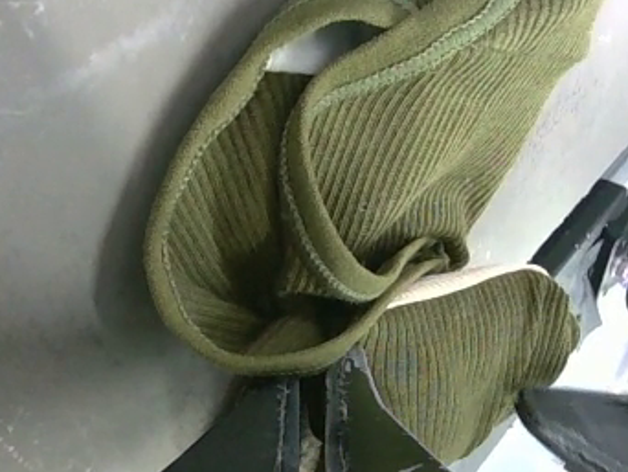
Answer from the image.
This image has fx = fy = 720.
**Question:** Please tell me the depth of the spot at (520, 230) as seen from the camera. Measure in m.
**Answer:** 0.261 metres

**Question:** Is it the spot at (54, 112) or the spot at (32, 441) that's closer to the camera?
**Answer:** The spot at (54, 112)

**Question:** Checking: how far is the spot at (360, 54) from my camera right now? Measure in m.
**Answer:** 0.112 metres

**Question:** Which is at a greater distance from the camera, the spot at (342, 85) or the spot at (571, 46)?
**Answer:** The spot at (571, 46)

**Question:** In this picture, how far from the camera is the spot at (423, 331)? Measure in m.
**Answer:** 0.152 metres

**Question:** How far is the spot at (32, 441) to the spot at (360, 54)? Measure in m.
**Answer:** 0.080 metres

